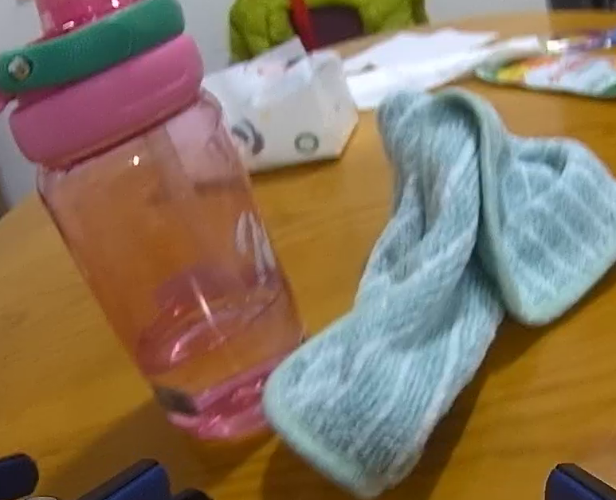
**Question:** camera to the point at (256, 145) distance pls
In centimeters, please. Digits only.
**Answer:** 45.3

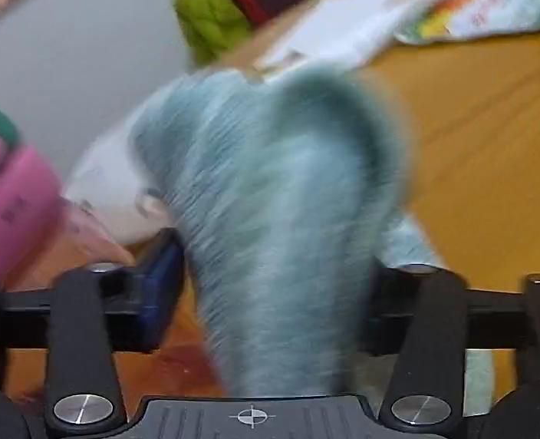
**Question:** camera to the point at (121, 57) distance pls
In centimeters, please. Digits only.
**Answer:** 157.9

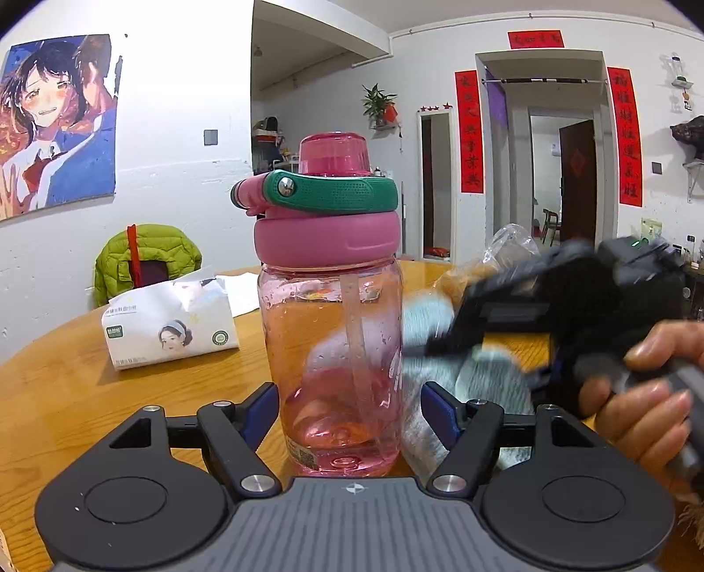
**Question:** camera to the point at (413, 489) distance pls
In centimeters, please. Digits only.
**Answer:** 5.8

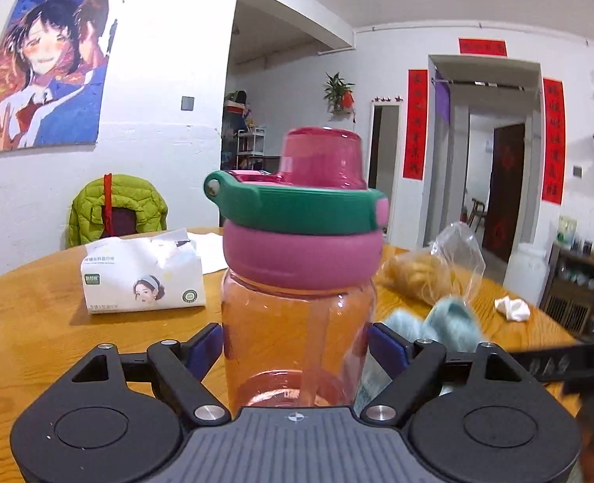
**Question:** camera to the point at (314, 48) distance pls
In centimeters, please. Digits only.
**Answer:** 286.9

